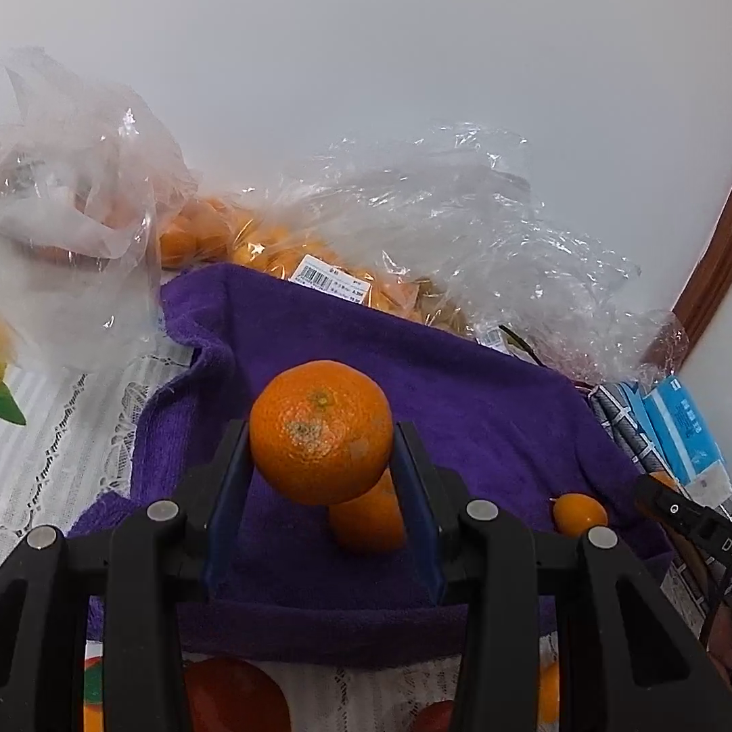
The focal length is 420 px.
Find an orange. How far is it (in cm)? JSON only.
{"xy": [321, 419], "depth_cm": 10.5}
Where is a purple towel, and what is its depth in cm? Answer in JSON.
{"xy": [509, 423], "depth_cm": 29.5}
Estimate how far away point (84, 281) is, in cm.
22.5
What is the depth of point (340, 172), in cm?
37.0
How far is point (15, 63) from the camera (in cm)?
12.6
